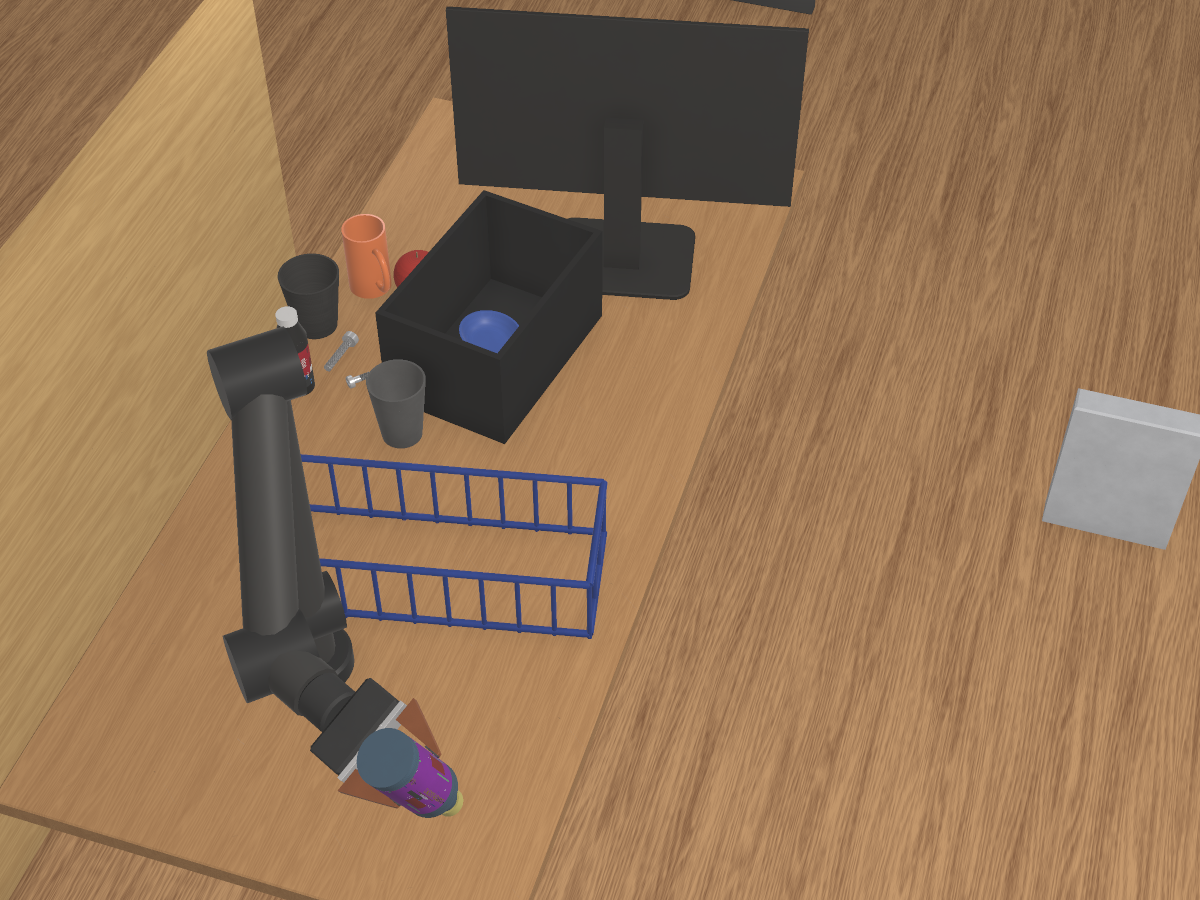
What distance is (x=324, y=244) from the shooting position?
4.047 m

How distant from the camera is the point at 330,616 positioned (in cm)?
215.9

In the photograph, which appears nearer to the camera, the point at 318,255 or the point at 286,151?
the point at 318,255

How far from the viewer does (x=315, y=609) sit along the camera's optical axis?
7.044 feet

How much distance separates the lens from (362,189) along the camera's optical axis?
4178mm

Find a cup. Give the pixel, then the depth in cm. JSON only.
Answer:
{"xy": [312, 292], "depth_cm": 268.8}

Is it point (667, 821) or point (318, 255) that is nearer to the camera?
point (318, 255)

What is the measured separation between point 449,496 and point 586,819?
83.9 cm

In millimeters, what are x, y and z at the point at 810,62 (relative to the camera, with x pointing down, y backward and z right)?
(-988, -4517, 537)

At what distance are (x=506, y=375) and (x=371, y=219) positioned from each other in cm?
41.5

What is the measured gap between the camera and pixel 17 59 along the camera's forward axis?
4.524 m

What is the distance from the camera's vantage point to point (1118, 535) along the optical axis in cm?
345.5

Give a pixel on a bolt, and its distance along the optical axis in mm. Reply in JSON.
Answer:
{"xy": [347, 343], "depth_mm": 2645}

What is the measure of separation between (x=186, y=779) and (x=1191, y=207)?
2.899m

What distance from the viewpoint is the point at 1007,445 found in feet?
11.918

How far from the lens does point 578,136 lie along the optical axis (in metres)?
2.616

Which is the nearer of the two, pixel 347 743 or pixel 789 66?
pixel 347 743

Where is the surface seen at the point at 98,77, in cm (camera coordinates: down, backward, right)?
(-94.1, -447.3, -126.6)

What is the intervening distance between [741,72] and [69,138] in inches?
92.58
